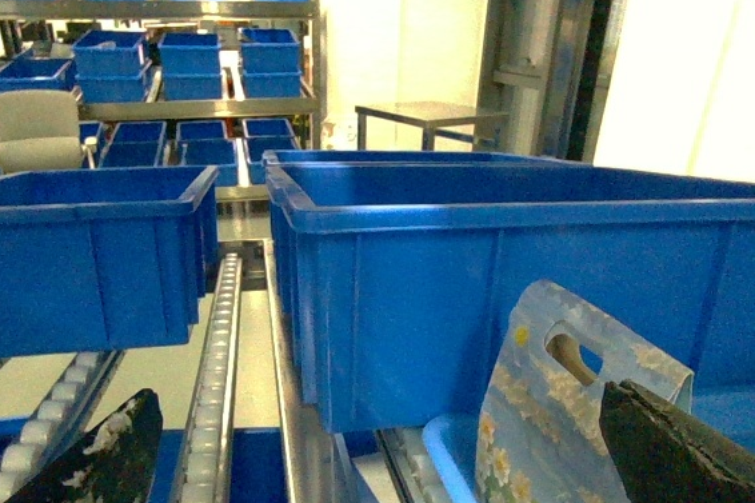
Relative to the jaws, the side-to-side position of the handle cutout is 0.111m right.
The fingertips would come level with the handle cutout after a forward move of 0.140m.
